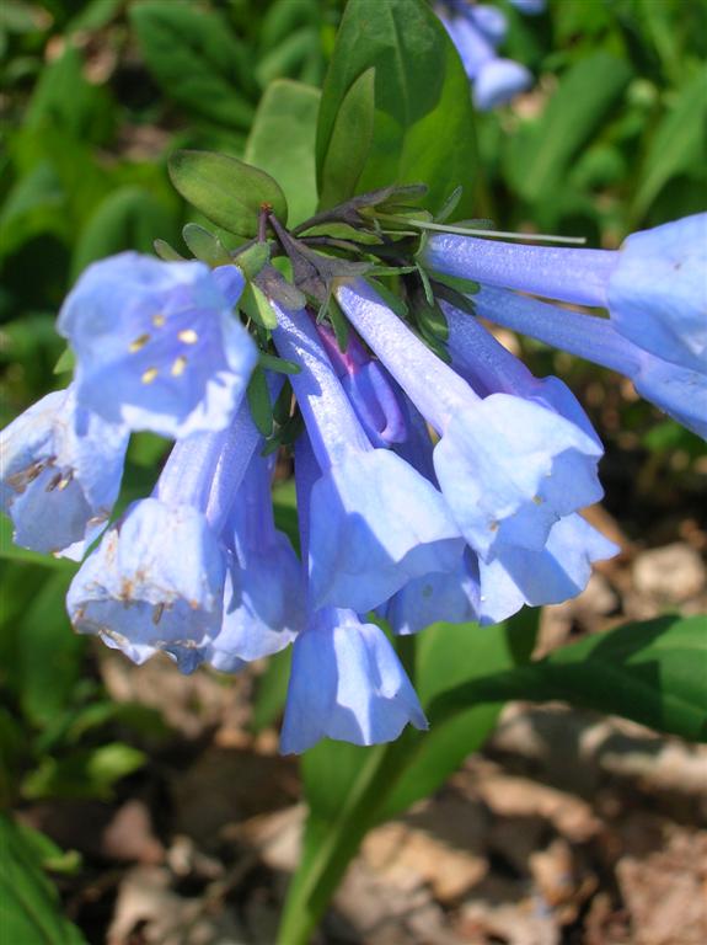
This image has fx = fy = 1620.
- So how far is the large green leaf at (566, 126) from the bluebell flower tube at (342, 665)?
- 199 mm
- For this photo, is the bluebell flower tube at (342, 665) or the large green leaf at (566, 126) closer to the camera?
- The bluebell flower tube
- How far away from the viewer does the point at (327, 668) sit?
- 134 mm
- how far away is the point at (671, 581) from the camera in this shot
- 277 mm
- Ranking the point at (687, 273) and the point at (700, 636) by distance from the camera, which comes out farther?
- The point at (700, 636)
